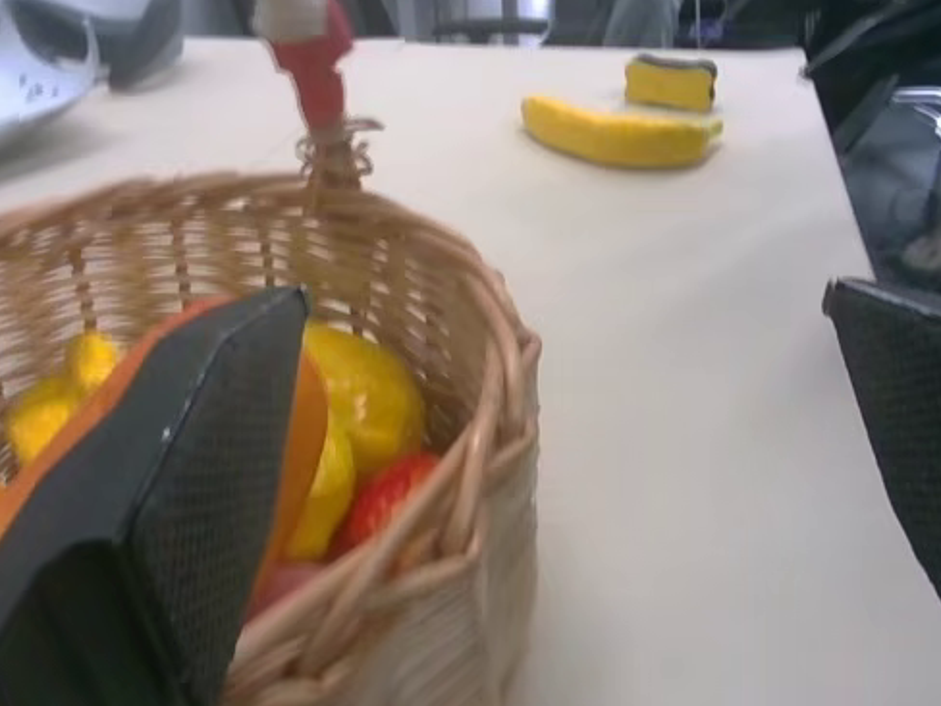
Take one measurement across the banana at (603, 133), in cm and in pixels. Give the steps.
Physical span ≈ 13.7 cm
Opposite edges: (526, 123), (711, 149)
Apparent span = √((711 − 526)² + (149 − 123)²) = 187 px
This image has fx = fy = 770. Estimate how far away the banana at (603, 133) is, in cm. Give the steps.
Distance from the camera = focal length × physical span ÷ apparent span = 770 × 13.7 ÷ 187 = 56.4 cm
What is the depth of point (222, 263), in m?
0.255
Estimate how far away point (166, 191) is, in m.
0.243
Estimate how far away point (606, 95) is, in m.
0.665
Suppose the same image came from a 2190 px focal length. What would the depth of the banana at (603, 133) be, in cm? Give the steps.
Distance from the camera = focal length × physical span ÷ apparent span = 2190 × 13.7 ÷ 187 = 160.4 cm
